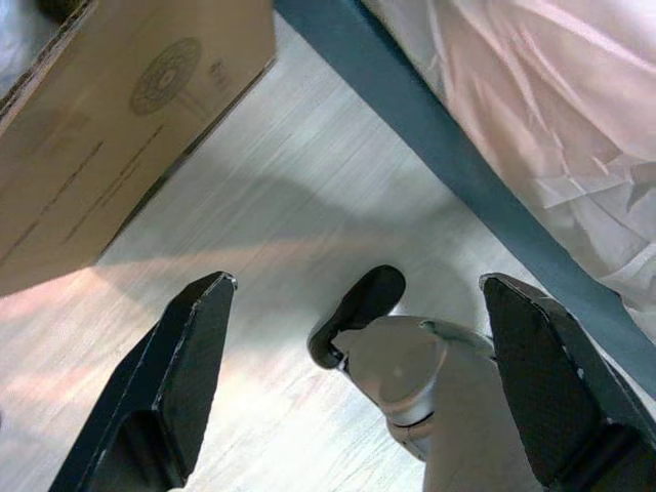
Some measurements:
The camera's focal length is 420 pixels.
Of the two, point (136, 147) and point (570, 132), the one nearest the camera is point (570, 132).
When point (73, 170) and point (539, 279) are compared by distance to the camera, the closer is point (73, 170).
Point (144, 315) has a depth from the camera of 627 millimeters.
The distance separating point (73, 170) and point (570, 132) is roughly 404 millimeters.
